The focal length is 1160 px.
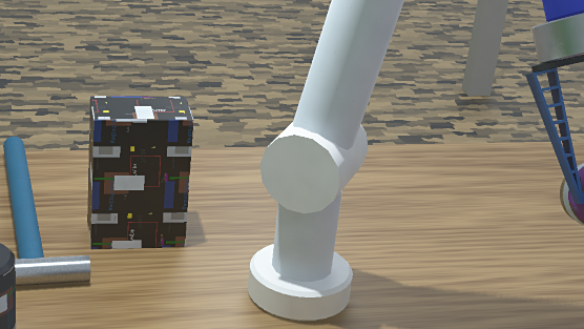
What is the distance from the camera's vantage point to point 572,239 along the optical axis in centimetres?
137.0

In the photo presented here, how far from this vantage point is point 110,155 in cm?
119.3

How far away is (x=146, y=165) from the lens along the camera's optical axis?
1207mm

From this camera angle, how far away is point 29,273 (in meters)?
1.150

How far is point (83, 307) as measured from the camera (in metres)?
1.140

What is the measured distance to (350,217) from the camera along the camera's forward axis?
53.65 inches

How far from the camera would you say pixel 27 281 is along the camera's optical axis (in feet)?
3.782

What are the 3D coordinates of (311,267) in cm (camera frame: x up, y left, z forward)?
(-10.2, -1.9, 115.2)

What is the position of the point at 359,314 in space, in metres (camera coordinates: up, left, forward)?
(-0.152, -0.069, 1.179)

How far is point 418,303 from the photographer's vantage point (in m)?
1.210

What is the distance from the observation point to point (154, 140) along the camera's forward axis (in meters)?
1.196

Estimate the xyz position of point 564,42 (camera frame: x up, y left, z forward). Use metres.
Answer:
(0.104, -0.232, 0.999)
